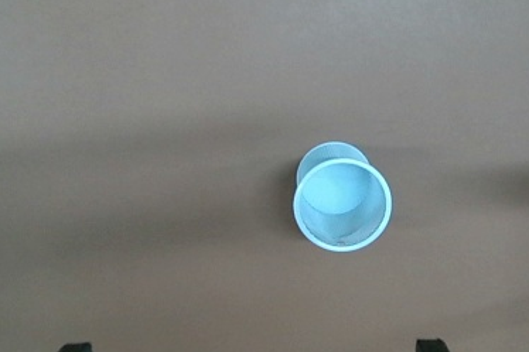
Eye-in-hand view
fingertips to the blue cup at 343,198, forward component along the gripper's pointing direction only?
0.421 m.

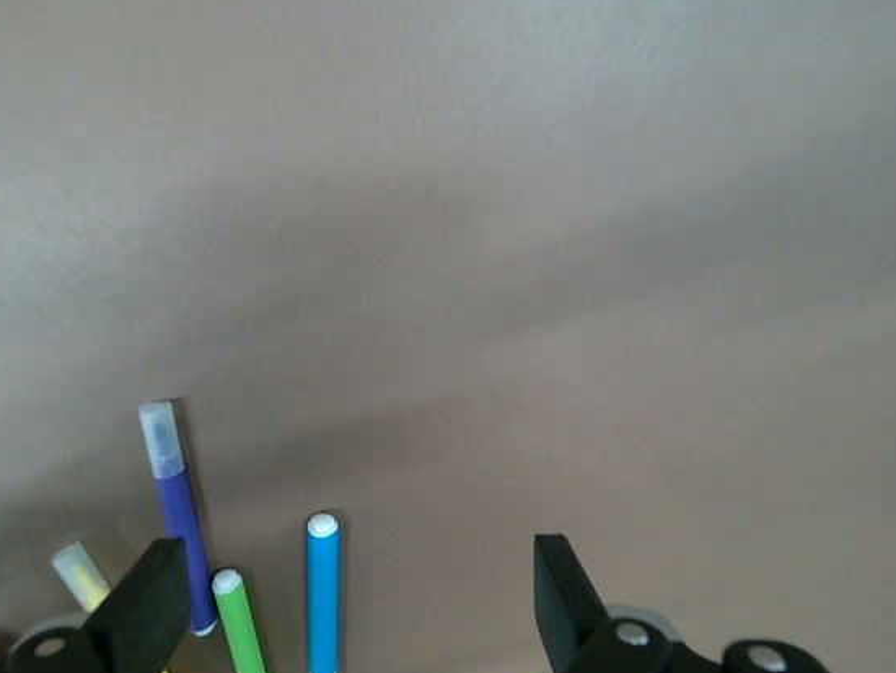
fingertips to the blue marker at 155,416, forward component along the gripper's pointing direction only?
0.141 m.

